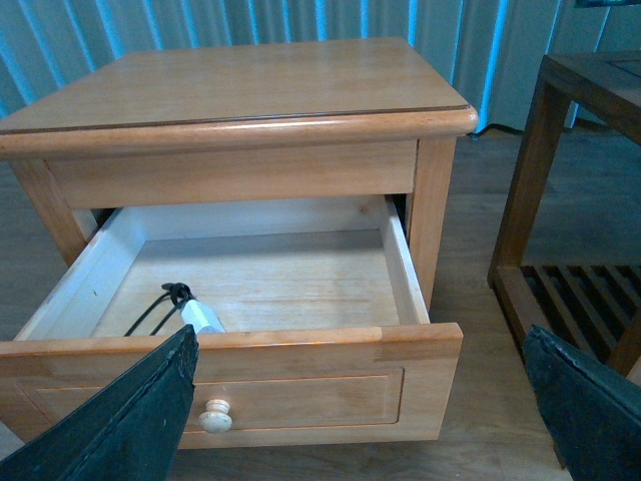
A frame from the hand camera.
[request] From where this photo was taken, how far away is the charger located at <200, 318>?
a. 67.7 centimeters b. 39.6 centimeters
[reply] b
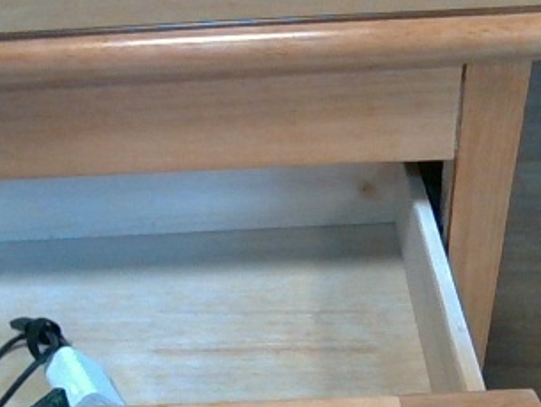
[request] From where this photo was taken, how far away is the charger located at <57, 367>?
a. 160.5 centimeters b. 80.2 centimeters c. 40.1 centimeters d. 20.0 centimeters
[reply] c
